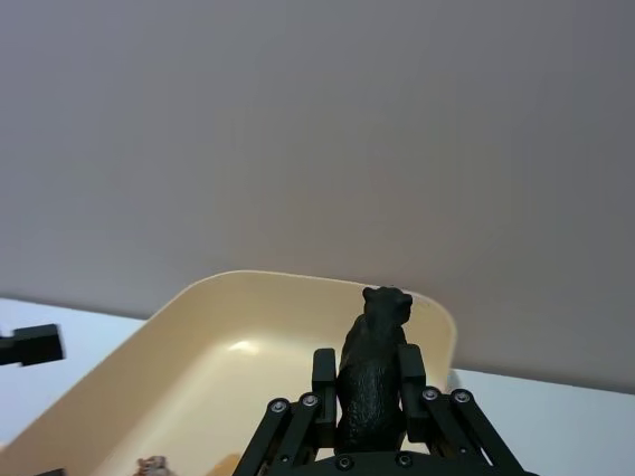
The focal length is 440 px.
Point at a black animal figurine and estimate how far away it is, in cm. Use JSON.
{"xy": [371, 425], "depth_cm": 14.5}
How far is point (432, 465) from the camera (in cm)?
11.6
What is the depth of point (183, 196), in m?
0.381
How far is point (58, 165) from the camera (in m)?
0.402
